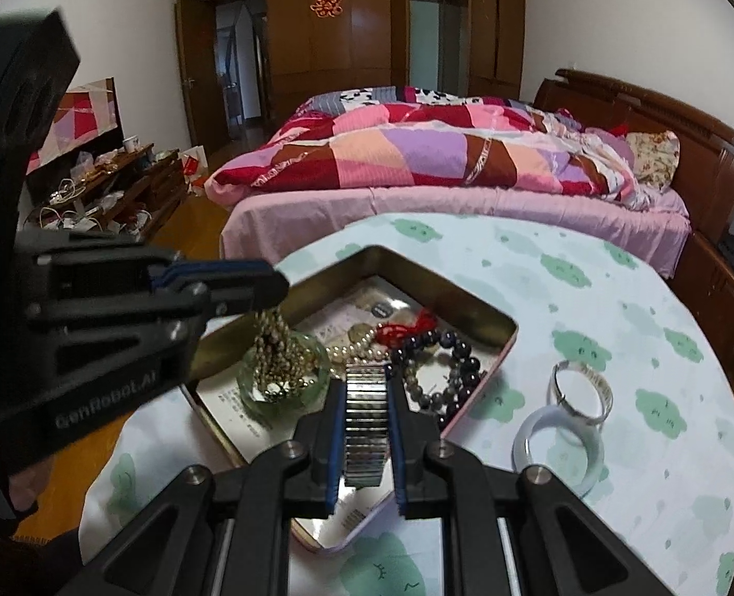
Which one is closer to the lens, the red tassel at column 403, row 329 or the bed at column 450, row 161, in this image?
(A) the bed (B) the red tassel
B
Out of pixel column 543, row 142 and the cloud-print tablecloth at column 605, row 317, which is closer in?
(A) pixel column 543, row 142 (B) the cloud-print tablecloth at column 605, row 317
B
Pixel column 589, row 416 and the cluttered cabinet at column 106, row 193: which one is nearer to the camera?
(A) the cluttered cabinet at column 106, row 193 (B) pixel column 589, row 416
B
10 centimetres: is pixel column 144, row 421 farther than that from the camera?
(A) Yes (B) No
A
